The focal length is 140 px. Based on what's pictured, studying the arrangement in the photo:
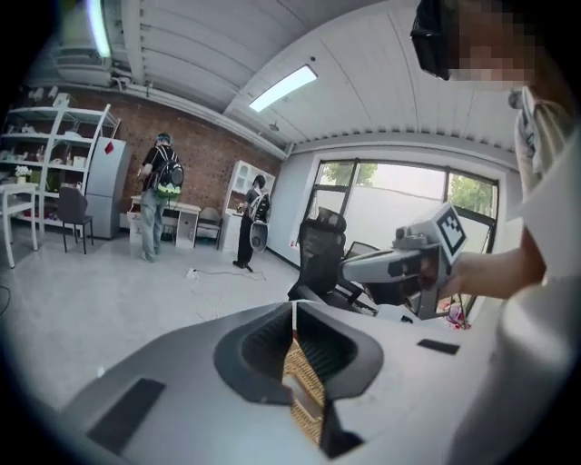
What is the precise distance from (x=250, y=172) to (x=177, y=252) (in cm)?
214.0

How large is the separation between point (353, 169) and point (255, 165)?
2248mm

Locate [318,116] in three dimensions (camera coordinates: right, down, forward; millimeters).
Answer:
(467, -2048, 1946)

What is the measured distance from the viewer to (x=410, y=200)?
176.5cm

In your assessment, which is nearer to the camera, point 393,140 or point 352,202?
point 393,140

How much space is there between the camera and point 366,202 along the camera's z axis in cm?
227.9

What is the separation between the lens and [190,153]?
209.8cm

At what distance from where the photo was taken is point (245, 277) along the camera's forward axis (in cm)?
191.7

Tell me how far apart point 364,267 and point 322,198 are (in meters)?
2.94

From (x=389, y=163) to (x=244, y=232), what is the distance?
278.6 cm

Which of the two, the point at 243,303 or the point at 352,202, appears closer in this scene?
the point at 243,303

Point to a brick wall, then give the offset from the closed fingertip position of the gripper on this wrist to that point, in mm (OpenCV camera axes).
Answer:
(198, 144), offset (-1871, -1834, 2037)

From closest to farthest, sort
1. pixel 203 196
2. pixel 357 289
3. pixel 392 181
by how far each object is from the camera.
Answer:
pixel 357 289, pixel 392 181, pixel 203 196

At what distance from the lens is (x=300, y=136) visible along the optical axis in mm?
2747

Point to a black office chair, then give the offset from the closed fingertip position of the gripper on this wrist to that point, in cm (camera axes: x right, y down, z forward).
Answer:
(321, 257), offset (23.5, 13.9, 96.2)

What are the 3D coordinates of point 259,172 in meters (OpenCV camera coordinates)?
(-0.744, -1.420, 2.957)

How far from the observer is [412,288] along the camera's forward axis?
0.14 meters

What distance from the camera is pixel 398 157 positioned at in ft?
5.86

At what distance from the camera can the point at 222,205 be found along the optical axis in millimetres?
2881
